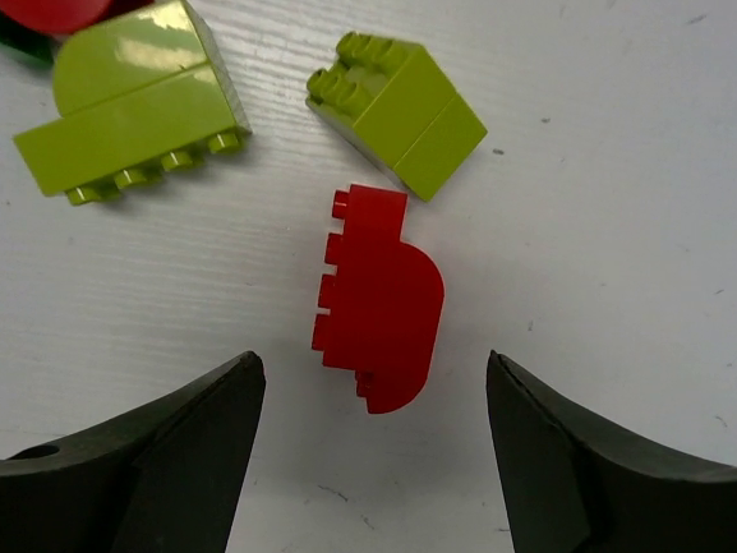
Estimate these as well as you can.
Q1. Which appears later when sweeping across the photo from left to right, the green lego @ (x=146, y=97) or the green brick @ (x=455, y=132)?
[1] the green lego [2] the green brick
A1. 2

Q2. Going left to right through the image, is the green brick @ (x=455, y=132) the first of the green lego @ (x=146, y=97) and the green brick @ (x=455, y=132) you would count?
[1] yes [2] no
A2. 2

